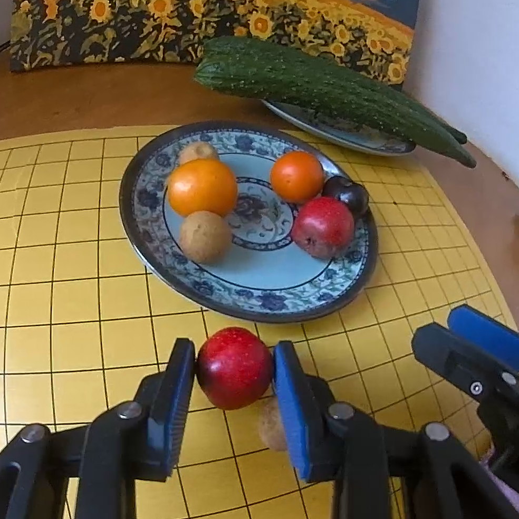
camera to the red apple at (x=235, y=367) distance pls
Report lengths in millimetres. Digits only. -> 108
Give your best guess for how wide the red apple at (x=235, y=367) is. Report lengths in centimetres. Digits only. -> 2.9
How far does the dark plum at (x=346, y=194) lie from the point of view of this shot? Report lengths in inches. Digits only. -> 6.8
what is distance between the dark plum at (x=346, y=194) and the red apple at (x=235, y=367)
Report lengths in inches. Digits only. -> 4.7
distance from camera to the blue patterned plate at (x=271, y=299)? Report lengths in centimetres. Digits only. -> 15.3
